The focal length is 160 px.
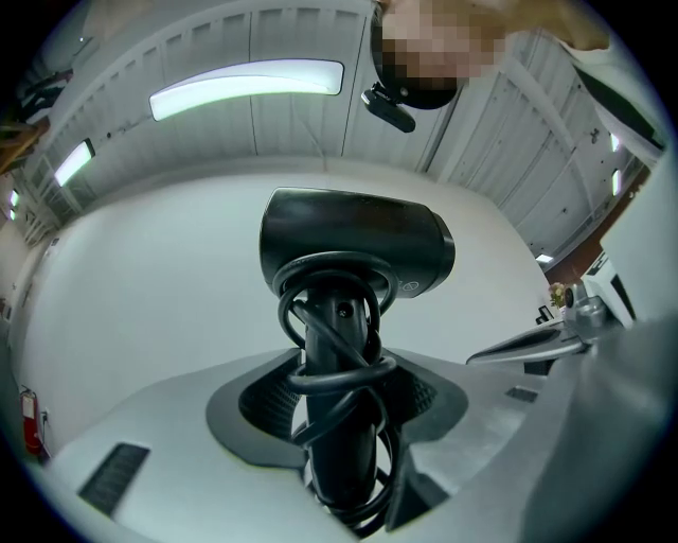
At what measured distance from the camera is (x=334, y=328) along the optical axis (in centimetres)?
8.9

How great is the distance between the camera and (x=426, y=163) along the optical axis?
129.7 centimetres

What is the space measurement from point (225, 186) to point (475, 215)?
72.32 inches

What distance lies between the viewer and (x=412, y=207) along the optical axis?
0.110 m

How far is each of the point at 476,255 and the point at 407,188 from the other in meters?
0.661

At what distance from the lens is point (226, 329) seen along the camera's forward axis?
1.257 feet

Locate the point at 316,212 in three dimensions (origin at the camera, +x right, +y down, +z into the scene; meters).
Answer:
(-0.014, -0.036, 0.094)

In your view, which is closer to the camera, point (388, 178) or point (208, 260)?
point (208, 260)

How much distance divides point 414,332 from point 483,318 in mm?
372

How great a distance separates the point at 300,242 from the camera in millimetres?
91

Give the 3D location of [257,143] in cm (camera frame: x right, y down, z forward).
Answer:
(-66.3, -103.5, 101.3)

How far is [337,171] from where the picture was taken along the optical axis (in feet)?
3.334

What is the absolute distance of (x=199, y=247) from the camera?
51.5cm

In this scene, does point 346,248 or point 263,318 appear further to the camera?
point 263,318

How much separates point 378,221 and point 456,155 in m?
1.820

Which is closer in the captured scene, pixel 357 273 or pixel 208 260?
pixel 357 273

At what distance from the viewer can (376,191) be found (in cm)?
92.7

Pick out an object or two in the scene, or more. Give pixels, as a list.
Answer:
- black cord (336,380)
